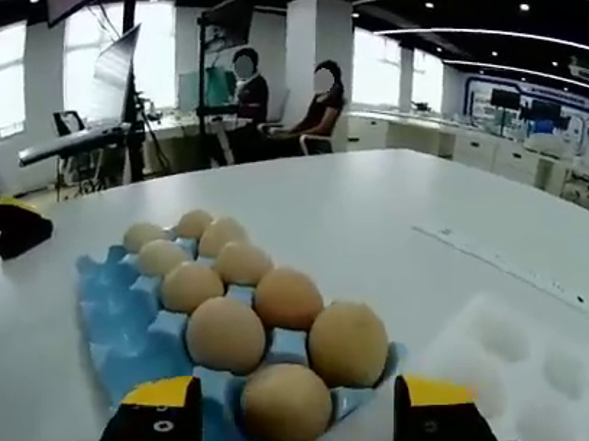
- Which has more distance from the camera: the blue egg tray located at (126, 313) or the spot at (168, 84)?
A: the spot at (168, 84)
B: the blue egg tray located at (126, 313)
- A
- the camera and the spot at (445, 188) less than 1.3 m apart?
A: Yes
B: No
- A
- If I drew a straight line from the spot at (175, 129) to the spot at (455, 343), how long would it be?
A: 8.0 m
B: 2.1 m
C: 4.1 m
- B
- Who is nearer to the camera, the spot at (83, 162) or the spot at (455, 343)?
A: the spot at (455, 343)
B: the spot at (83, 162)
- A
- How much distance lies between the spot at (83, 162) and the blue egg tray located at (126, 313), point to point?
A: 2.3 m
B: 1.4 m
C: 0.8 m
D: 0.5 m
- A
- Tell me: the spot at (175, 129) or the spot at (356, 276), which is nearer the camera?
A: the spot at (356, 276)
B: the spot at (175, 129)
- A
- If I drew a straight line from the spot at (356, 276) to the spot at (445, 188), how long would it be?
A: 0.1 m
B: 0.4 m
C: 0.2 m
D: 0.7 m
- B
